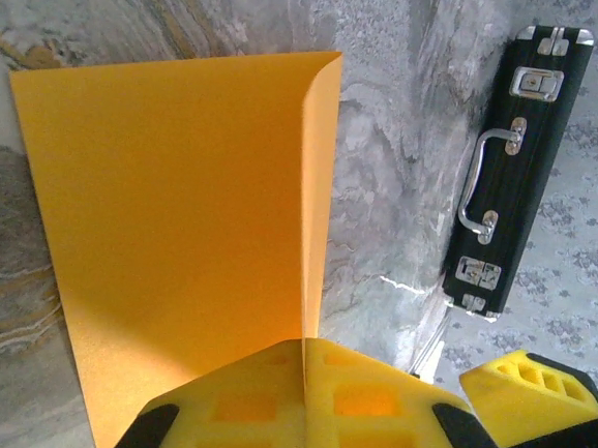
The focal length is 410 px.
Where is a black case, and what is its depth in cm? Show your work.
Pixel: (543, 63)
Opposite edges: (461, 306), (556, 27)
Apparent span = √((556 - 461)² + (306 - 27)²) = 295 px
Real span ≈ 29.0 cm
Depth = focal length × real span / apparent span = 410 × 29.0 / 295 = 40.3 cm
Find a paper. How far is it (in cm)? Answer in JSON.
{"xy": [182, 173], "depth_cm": 7.6}
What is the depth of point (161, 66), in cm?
7.1
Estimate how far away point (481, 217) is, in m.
0.421
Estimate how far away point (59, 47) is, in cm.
6.4
